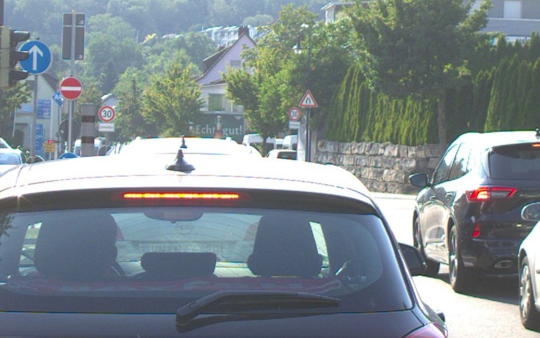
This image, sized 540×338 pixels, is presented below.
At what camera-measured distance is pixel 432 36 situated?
201 ft

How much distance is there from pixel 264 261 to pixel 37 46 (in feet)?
90.1

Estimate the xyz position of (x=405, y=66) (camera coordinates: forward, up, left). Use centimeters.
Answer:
(6182, 331, -445)

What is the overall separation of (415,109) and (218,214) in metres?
65.4

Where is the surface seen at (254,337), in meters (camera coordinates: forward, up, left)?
(4.91, -0.44, 0.04)

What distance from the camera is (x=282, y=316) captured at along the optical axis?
495 centimetres

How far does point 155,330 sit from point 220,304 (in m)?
0.38

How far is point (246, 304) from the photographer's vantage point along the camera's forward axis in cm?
537

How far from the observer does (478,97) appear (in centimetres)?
6515

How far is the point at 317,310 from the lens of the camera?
17.3 ft

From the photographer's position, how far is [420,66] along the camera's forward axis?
202 ft

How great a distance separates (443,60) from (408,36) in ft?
4.60

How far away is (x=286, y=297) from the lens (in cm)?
542

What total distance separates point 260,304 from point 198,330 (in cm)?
46

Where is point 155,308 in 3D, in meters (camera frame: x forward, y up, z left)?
(5.21, -0.38, 0.32)

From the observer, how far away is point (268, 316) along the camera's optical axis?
495 centimetres

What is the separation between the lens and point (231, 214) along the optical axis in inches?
209
